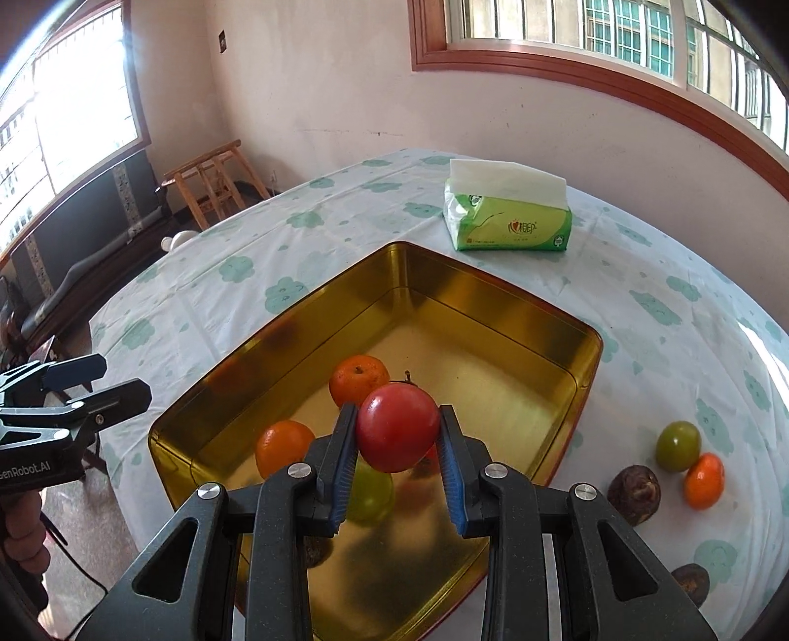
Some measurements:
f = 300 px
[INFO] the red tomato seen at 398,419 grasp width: 3.2 centimetres
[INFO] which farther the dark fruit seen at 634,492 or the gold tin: the gold tin
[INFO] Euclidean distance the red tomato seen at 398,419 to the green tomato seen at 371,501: 5.9 centimetres
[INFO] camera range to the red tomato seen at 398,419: 9.9 centimetres
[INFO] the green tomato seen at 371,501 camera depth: 12.7 centimetres
